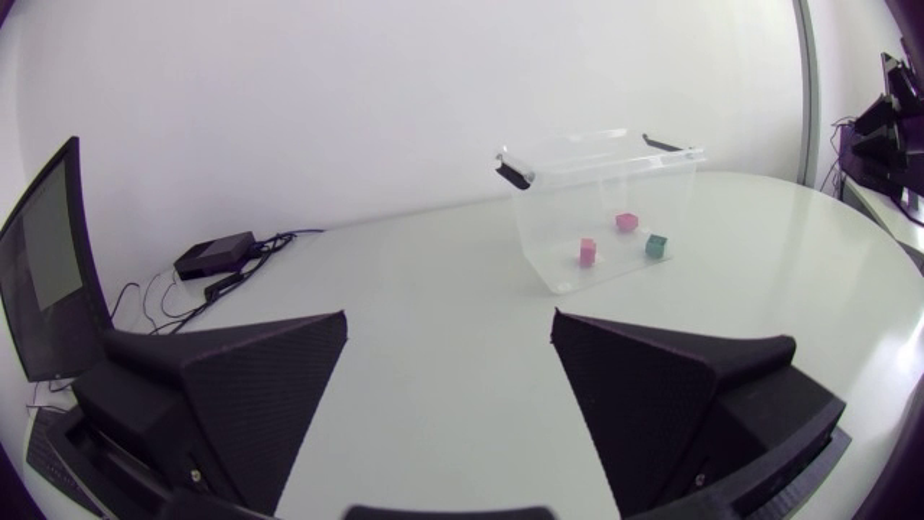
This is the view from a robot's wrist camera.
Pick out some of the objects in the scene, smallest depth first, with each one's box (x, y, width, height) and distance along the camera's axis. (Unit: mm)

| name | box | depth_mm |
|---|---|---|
| clear plastic bin | [498, 130, 207, 163] | 356 |
| pink block | [615, 212, 23, 19] | 379 |
| pink block | [579, 238, 17, 29] | 390 |
| green block | [645, 234, 22, 25] | 415 |

